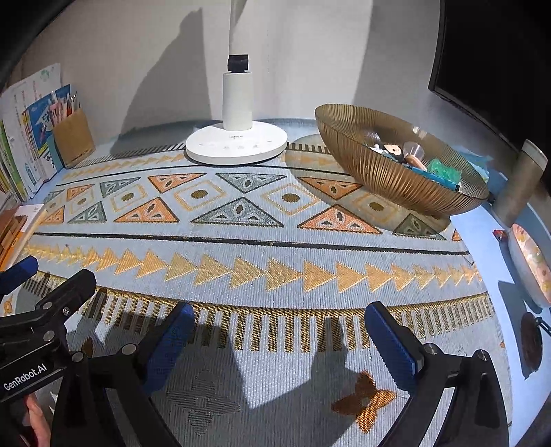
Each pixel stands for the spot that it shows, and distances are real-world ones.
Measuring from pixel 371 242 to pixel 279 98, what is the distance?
0.314 meters

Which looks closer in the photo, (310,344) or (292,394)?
(292,394)

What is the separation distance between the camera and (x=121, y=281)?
13.9cm

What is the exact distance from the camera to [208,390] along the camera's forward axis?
100 mm

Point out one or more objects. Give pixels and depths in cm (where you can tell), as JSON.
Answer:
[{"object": "ribbed amber bowl", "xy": [389, 172], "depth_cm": 16.2}, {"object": "grey cylinder", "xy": [520, 182]}, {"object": "patterned mat", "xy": [261, 220], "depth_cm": 19.5}, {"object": "shallow dish", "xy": [530, 264]}]

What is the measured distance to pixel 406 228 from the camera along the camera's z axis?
205mm

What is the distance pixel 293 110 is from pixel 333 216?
0.872ft

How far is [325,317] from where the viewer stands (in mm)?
137

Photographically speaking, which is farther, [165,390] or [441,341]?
[441,341]

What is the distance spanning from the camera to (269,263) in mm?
164

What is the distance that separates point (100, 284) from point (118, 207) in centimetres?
10.8

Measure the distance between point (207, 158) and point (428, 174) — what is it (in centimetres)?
28.3

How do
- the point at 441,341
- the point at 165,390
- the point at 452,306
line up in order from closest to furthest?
the point at 165,390 → the point at 441,341 → the point at 452,306

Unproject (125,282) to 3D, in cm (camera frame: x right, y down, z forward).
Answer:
(-12.4, 3.2, 13.9)

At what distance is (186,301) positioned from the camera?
5.39 inches

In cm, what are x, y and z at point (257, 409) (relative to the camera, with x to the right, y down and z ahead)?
(-1.2, 9.5, 9.5)

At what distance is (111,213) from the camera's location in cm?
19.0

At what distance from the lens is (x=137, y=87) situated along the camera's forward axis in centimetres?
27.4
